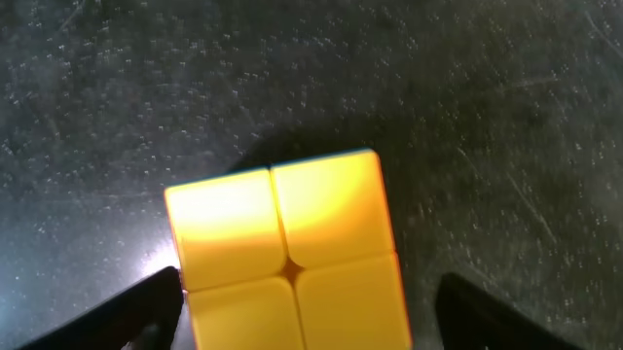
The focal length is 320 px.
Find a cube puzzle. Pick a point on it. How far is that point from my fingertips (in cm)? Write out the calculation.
Where the fingertips would meet: pixel (310, 275), depth ≈ 9.9 cm
Cube puzzle: pixel (284, 237), depth ≈ 7.4 cm
Ahead = object depth − fingertip depth = 7.4 − 9.9 = -2.5 cm
Right of the fingertips ≈ -0.6 cm
Down from the fingertips ≈ -1.7 cm
Straight-line distance = √(ahead² + right² + down²) = √((-2.5)² + (-0.6)² + (-1.7)²) = 3.1 cm
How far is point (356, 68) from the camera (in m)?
0.12
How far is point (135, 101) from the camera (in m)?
0.12
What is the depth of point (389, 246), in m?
0.07
